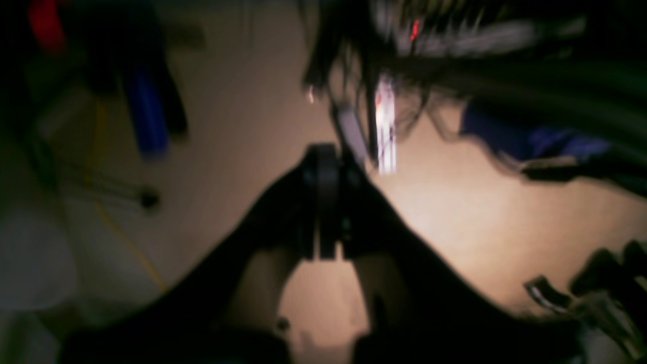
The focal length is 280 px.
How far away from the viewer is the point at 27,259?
10.44 inches

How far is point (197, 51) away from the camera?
0.237 meters

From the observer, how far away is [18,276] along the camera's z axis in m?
0.261

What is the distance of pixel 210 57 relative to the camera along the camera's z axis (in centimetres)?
24.0
